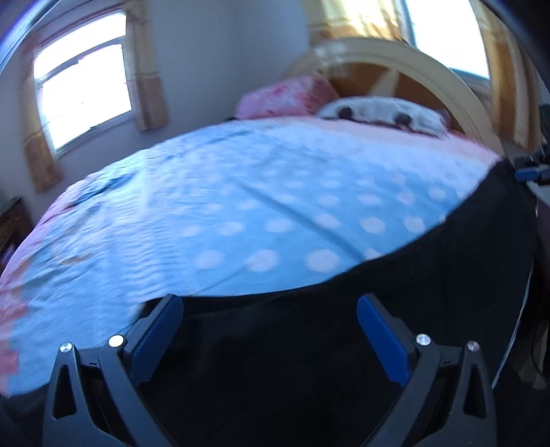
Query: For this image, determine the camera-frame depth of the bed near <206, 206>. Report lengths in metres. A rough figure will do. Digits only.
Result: 0.31
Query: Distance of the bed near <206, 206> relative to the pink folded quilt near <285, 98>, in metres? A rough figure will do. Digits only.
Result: 1.04
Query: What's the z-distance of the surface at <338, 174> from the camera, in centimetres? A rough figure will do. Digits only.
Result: 34
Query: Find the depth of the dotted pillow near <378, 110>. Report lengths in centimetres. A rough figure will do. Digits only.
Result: 68
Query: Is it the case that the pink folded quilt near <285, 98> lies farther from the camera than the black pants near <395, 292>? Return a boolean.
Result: True
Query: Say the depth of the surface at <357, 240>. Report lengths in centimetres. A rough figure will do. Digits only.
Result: 20
